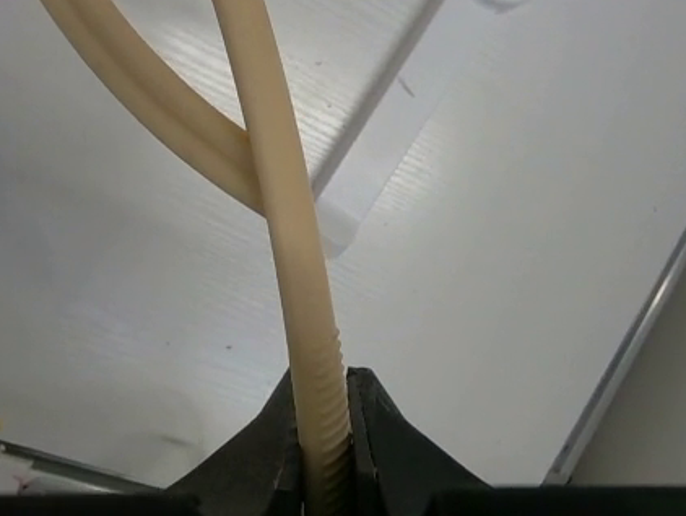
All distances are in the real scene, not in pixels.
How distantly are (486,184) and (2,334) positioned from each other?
28.4 cm

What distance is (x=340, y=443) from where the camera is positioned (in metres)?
0.096

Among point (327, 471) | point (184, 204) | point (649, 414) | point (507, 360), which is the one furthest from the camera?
point (649, 414)

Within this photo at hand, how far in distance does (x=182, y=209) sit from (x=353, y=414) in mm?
257

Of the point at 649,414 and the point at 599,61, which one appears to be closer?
the point at 599,61

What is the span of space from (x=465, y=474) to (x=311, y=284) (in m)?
0.034

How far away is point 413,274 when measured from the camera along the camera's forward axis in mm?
389

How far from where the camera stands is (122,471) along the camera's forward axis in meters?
0.367

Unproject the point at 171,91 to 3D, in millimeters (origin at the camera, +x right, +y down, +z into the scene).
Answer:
(-24, -23, 91)

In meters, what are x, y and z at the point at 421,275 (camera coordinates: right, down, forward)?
(0.048, 0.011, 0.391)

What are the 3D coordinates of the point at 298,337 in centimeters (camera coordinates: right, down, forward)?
(-0.7, 1.2, 9.4)

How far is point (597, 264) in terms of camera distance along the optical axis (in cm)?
42.5

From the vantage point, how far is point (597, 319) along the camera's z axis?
0.435m

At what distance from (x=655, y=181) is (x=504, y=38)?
14.6 cm

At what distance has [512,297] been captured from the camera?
16.25 inches

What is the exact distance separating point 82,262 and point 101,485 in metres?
0.131

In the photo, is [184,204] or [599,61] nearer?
[184,204]

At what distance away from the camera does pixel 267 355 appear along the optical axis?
375 millimetres

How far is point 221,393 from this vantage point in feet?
1.224

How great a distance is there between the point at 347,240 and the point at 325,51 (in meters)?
0.101

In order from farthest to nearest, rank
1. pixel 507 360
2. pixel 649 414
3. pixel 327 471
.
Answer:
pixel 649 414, pixel 507 360, pixel 327 471

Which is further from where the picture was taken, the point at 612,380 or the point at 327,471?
the point at 612,380

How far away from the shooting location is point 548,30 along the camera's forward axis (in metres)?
0.376
